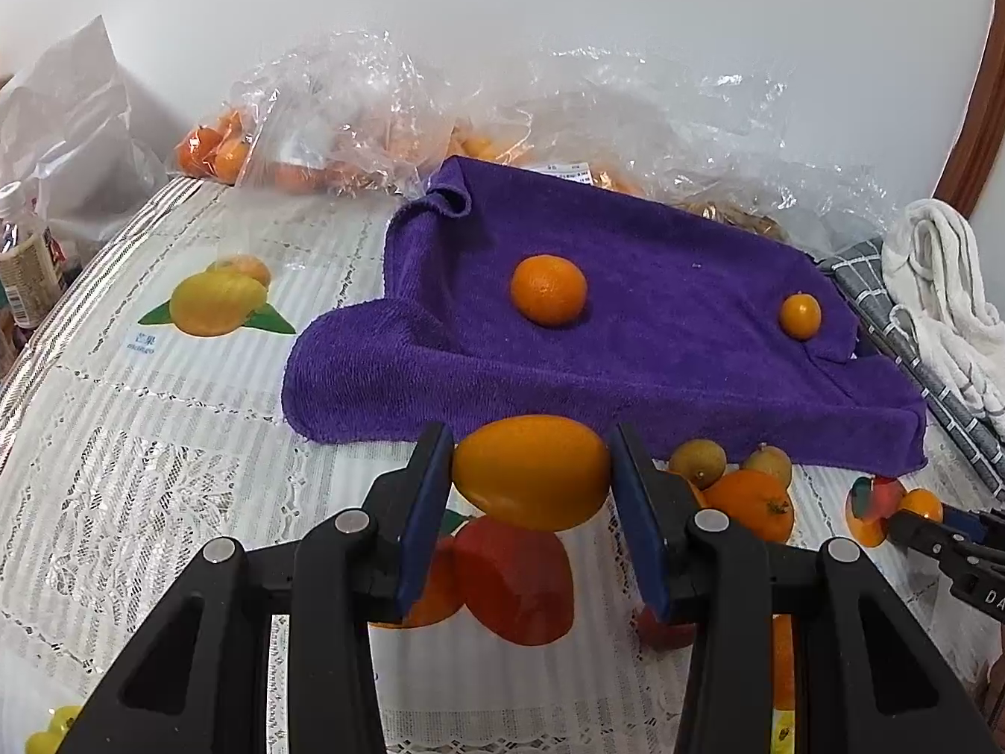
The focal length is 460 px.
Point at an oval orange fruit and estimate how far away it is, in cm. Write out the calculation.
Pixel: (547, 288)
Endpoints: (511, 278), (585, 302)
Span in the image = √((585 − 511)² + (302 − 278)²) = 78 px
True span ≈ 4.0 cm
Distance = focal length × true span ÷ span in the image = 460 × 4.0 ÷ 78 = 23.6 cm
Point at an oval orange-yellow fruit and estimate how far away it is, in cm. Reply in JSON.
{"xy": [531, 470], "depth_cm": 10.5}
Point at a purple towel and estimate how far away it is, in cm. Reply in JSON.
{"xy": [676, 346], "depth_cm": 26.1}
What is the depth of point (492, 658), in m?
0.115
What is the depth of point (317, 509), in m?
0.139
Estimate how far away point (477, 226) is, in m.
0.306
